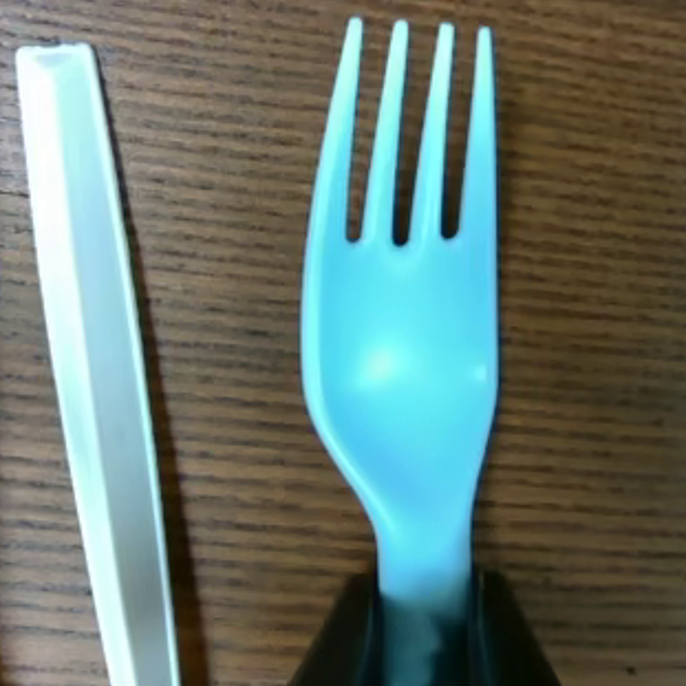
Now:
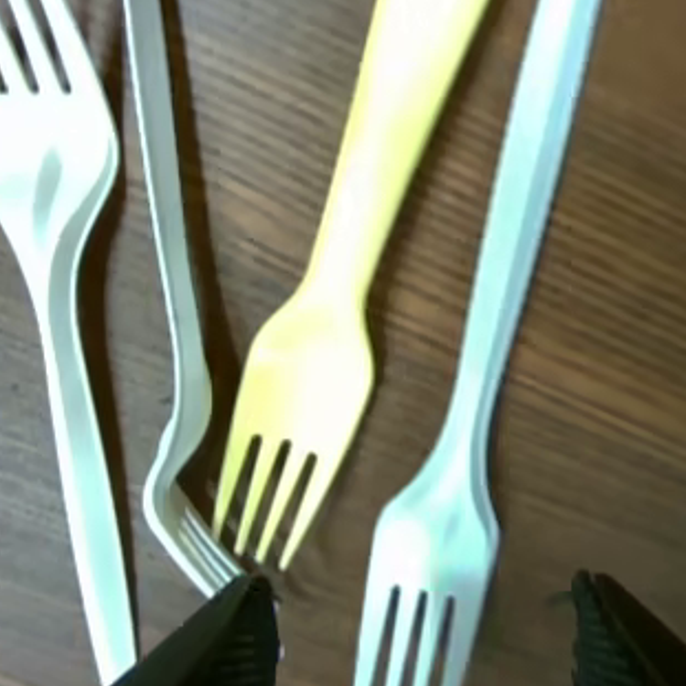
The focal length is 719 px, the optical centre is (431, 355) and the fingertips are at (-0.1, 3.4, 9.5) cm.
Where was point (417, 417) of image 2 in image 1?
out of view
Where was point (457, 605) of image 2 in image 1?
out of view
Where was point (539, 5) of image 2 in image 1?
[31, 196]
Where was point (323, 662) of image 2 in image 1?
out of view
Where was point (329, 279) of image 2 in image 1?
out of view
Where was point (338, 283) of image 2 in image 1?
out of view
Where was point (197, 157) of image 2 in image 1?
out of view
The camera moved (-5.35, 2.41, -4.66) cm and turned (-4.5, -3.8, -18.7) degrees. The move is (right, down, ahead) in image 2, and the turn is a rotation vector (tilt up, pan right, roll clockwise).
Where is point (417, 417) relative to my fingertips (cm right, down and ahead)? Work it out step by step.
Match in image 1: out of view, so can't triangulate
Depth by eye ≈ 15.4 cm
Right of the camera = (x − centre x) × depth / focal length = (417 − 431) × 15.4 / 719 = -0.3 cm
Down from the camera = (y − centre y) × depth / focal length = (417 − 355) × 15.4 / 719 = 1.3 cm
Offset = (right, down, depth) − fingertips = (-0.3, 1.3, 15.4) − (-0.1, 3.4, 9.5) = (-0.2, -2.1, 5.9) cm
Between the fingers? no
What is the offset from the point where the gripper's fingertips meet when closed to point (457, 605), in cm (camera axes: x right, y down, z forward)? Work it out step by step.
Match in image 1: out of view, so can't triangulate
Depth by eye ≈ 16.3 cm
Right of the camera = (x − centre x) × depth / focal length = (457 − 431) × 16.3 / 719 = 0.6 cm
Down from the camera = (y − centre y) × depth / focal length = (605 − 355) × 16.3 / 719 = 5.7 cm
Offset = (right, down, depth) − fingertips = (0.6, 5.7, 16.3) − (-0.1, 3.4, 9.5) = (0.7, 2.3, 6.8) cm
Between the fingers? no
